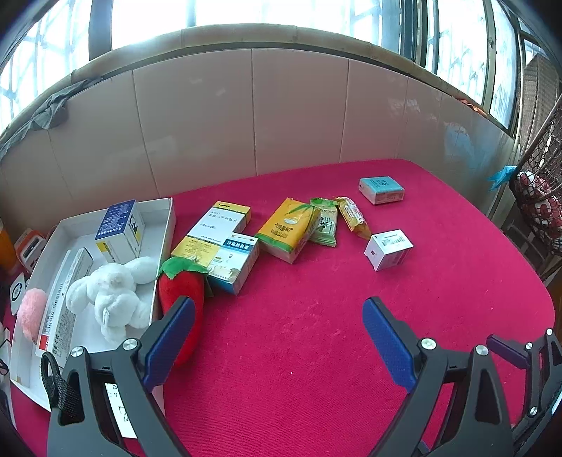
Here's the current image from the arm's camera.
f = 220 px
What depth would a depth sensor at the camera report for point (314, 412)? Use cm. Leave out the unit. 13.6
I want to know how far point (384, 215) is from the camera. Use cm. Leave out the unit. 32.7
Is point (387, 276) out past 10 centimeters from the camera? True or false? True.
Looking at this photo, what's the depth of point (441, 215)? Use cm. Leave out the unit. 33.0
